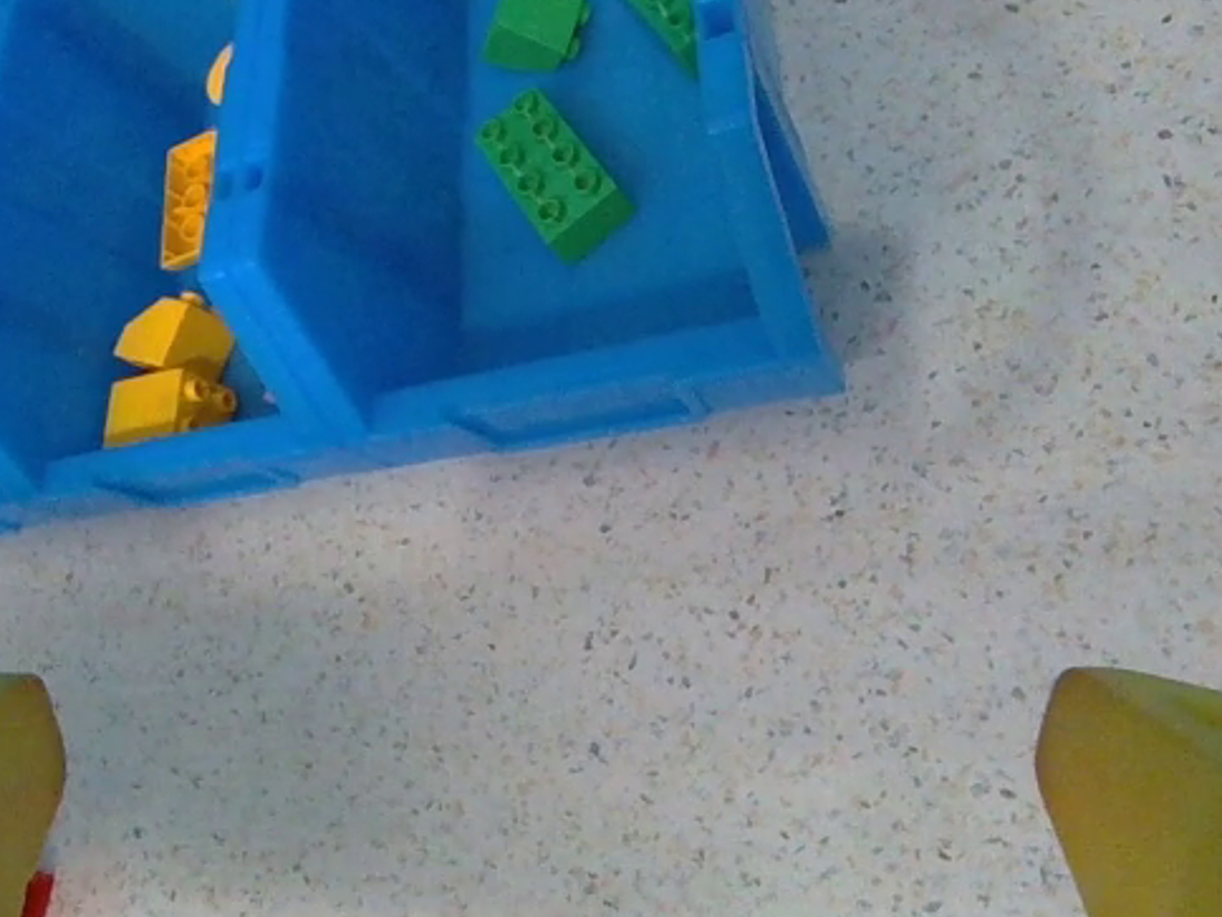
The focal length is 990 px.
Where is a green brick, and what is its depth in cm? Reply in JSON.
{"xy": [546, 167], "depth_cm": 35.6}
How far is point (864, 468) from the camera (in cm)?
29.2
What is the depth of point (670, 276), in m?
0.341
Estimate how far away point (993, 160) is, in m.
0.306
